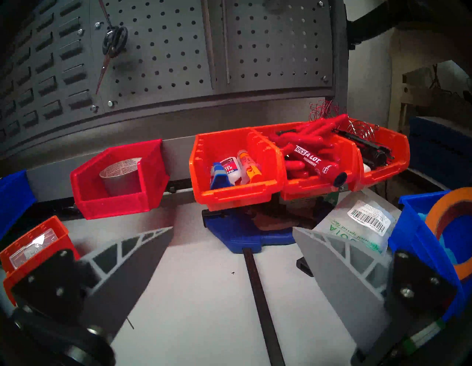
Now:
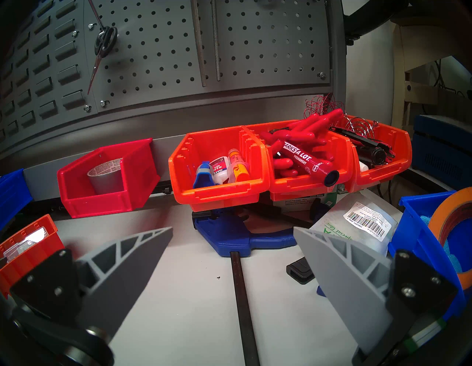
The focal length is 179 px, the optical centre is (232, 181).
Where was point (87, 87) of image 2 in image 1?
[95, 87]
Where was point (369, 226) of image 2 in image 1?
[371, 223]
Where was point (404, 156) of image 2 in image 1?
[402, 158]
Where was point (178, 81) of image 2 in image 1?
[187, 83]
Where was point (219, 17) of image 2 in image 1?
[228, 20]
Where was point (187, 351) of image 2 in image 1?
[210, 344]
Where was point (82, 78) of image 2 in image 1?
[88, 78]
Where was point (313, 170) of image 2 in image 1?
[323, 172]
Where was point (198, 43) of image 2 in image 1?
[209, 46]
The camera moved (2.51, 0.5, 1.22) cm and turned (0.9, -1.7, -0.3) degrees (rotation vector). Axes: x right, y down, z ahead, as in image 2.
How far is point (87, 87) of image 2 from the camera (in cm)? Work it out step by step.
Same point in image 1: (95, 87)
Lens distortion: too large to triangulate
Estimated depth: about 28.5 cm
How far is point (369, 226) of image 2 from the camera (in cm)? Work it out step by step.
Same point in image 1: (371, 223)
Lens distortion: too large to triangulate
Estimated depth: about 21.3 cm
